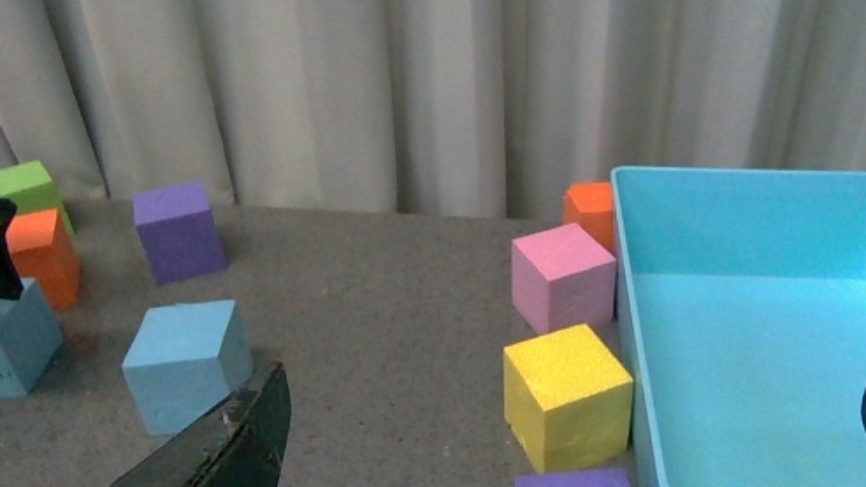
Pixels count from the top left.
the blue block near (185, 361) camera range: 42.3 centimeters
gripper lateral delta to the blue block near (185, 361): Left 20.3 centimeters
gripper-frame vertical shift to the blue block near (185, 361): Down 21.4 centimeters
